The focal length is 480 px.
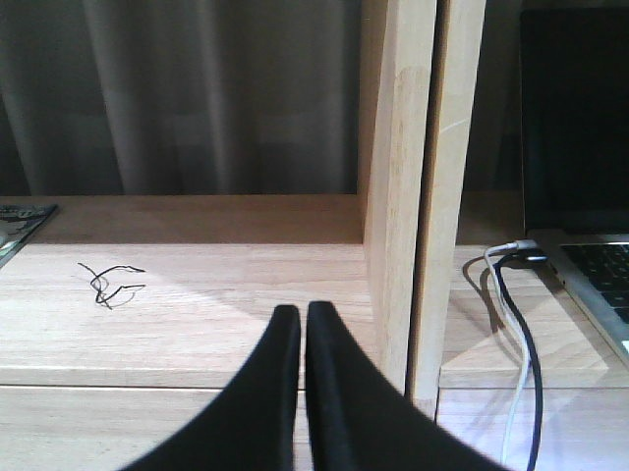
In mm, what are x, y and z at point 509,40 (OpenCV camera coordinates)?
(235, -200, 558)

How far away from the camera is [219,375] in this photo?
334mm

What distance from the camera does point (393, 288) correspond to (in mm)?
295

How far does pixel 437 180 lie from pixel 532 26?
0.298 metres

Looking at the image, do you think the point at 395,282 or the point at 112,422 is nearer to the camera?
the point at 395,282

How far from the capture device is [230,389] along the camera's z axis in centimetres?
8.4

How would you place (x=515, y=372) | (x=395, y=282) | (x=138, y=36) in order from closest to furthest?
(x=395, y=282), (x=515, y=372), (x=138, y=36)

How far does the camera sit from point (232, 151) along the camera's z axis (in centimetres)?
66.0

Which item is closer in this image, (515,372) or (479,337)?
(515,372)

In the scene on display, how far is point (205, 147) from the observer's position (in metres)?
0.659

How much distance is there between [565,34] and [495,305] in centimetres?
27.8

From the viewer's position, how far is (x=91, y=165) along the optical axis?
67.6cm

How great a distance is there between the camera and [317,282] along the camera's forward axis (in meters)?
0.423

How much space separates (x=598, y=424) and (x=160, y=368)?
31.1 centimetres

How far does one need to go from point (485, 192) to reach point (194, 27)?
40.2 cm

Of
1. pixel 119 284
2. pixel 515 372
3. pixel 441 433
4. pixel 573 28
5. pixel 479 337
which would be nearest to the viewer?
pixel 441 433

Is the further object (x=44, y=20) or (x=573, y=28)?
(x=44, y=20)

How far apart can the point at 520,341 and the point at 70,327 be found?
13.03 inches

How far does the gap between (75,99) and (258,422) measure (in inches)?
26.17

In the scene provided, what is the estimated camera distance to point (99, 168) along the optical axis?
2.222ft

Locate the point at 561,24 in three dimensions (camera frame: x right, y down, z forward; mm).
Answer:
(248, -185, 471)

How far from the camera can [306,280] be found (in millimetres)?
425

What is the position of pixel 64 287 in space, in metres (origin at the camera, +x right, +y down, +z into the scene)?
(-0.208, 0.063, 0.425)
